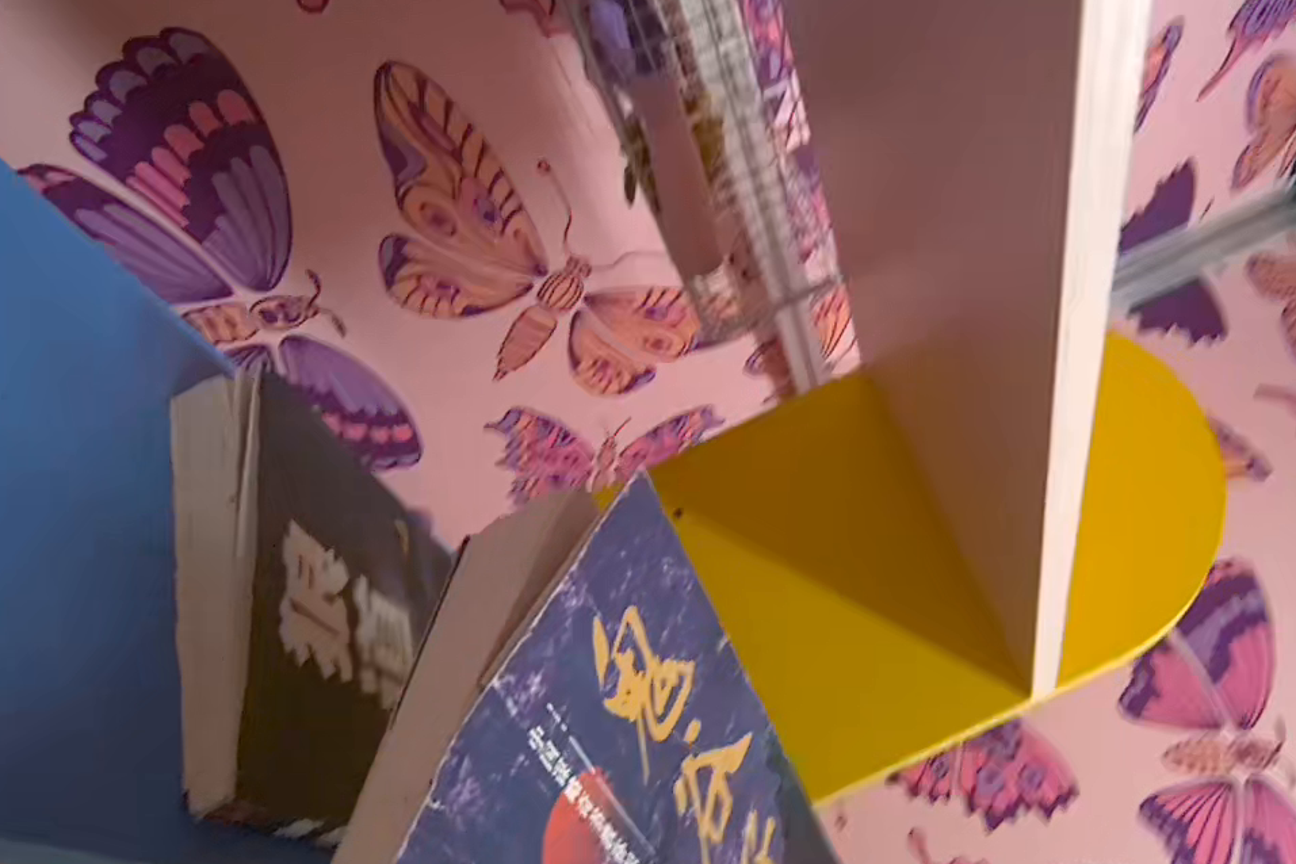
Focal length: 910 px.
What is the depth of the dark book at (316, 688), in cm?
31.1
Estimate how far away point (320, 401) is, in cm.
68.0
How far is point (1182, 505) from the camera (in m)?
0.44
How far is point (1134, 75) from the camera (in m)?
0.15
